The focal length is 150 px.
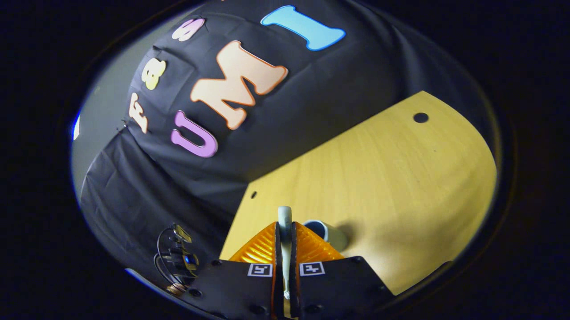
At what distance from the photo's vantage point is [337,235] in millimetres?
242

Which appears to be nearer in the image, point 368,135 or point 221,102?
point 368,135

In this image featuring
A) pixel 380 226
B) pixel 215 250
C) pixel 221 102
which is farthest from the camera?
pixel 215 250

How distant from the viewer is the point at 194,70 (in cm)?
39.3

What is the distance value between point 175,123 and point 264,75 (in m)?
0.564

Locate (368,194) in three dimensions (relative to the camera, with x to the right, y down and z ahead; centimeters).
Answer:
(20.6, 8.6, 30.7)

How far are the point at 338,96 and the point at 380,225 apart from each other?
466mm

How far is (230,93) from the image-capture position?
48.0cm

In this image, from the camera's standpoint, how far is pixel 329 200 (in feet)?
1.292

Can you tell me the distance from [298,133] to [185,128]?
59.0 centimetres

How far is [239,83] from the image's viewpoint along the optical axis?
446 mm

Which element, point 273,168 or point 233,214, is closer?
point 273,168

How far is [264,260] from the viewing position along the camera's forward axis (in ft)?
0.228

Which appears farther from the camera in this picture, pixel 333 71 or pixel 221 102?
pixel 221 102

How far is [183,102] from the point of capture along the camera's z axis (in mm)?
507

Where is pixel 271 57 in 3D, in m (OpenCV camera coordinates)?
(-0.046, -0.416, 0.365)

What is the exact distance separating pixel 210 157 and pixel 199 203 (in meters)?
0.640

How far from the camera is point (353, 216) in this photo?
0.984ft

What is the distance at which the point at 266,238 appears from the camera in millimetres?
100

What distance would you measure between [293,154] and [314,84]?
37.3cm

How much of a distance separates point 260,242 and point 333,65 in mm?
537

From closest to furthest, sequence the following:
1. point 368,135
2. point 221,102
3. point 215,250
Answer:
point 368,135 < point 221,102 < point 215,250

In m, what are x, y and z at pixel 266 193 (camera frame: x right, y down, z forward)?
(-0.096, 0.168, 0.710)
